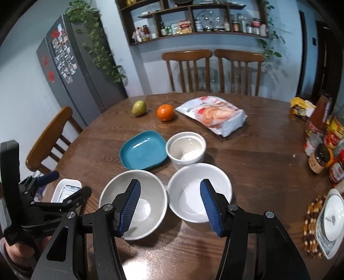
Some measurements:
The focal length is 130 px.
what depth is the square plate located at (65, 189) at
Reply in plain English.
That's 31.8 cm.
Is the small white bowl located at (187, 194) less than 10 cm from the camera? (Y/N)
N
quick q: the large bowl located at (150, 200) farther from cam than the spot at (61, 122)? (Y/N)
N
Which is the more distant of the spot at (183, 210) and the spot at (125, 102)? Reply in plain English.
I'd go with the spot at (125, 102).
